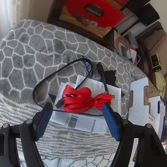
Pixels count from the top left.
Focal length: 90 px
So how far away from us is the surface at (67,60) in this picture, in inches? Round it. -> 7 in from the camera.
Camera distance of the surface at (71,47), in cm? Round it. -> About 18 cm from the camera.
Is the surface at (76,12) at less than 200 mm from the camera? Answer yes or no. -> No
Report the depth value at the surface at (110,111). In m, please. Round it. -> 0.09 m from the camera.
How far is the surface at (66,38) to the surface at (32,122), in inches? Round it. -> That's roughly 7 in.
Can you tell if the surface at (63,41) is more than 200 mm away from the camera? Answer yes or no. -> No
